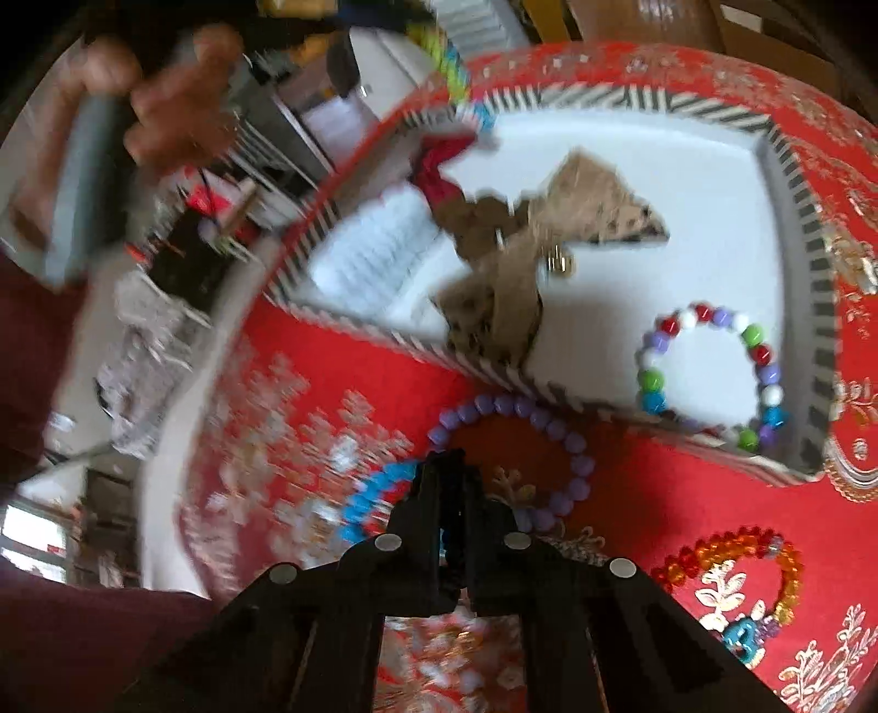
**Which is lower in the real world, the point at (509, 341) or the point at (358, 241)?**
The point at (509, 341).

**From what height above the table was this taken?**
13.9 cm.

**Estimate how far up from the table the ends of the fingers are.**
2.0 cm.

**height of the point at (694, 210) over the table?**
0.0 cm.

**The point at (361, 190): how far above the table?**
1.9 cm.

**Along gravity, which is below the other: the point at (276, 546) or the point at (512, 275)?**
The point at (276, 546).

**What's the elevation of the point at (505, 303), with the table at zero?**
3.0 cm.

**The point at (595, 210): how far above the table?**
3.0 cm.

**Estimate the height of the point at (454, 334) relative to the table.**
2.6 cm.

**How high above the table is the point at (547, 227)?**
3.1 cm.

